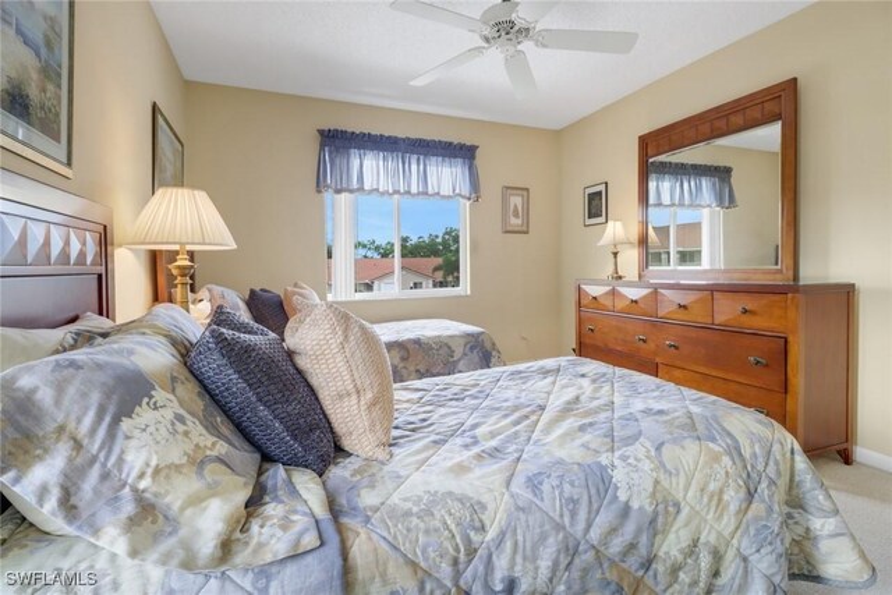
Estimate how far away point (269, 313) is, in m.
2.496
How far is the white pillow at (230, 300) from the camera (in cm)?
242.4
